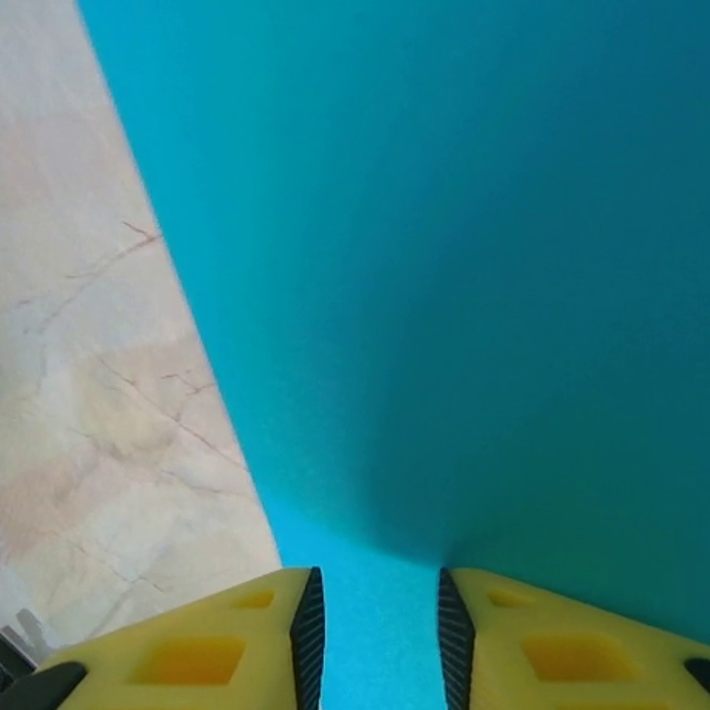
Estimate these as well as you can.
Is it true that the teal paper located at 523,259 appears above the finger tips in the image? Yes.
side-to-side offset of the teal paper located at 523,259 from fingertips 1.4 centimeters to the right.
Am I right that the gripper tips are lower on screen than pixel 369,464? Yes.
